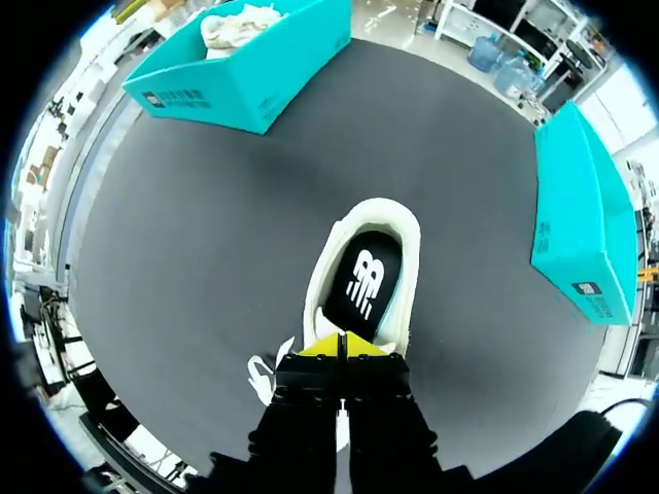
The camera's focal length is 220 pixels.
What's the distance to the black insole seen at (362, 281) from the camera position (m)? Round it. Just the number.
0.20
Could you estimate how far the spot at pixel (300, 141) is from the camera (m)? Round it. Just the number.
0.25
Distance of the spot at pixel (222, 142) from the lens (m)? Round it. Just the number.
0.25
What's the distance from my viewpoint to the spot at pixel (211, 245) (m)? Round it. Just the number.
0.24
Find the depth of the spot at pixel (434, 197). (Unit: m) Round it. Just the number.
0.25
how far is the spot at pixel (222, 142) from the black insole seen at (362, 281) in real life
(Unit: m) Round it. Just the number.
0.28
